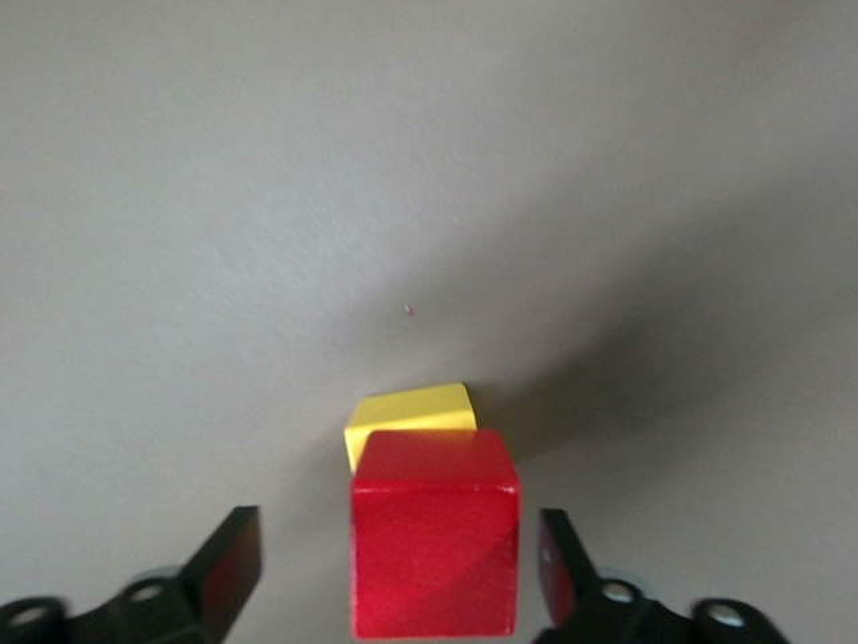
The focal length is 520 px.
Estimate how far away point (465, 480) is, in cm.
15.5
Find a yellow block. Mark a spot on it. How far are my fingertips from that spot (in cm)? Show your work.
Where the fingertips would meet: pixel (400, 524), depth ≈ 16.4 cm
Yellow block: pixel (409, 415), depth ≈ 20.9 cm
Forward = object depth - fingertip depth = 20.9 - 16.4 = 4.5 cm
Right of the fingertips ≈ 0.1 cm
Down from the fingertips ≈ -2.7 cm
Total distance = sqrt(forward^2 + right^2 + down^2) = sqrt(4.5^2 + 0.1^2 + (-2.7)^2) = 5.2 cm
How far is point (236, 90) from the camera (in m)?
0.22
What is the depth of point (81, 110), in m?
0.22
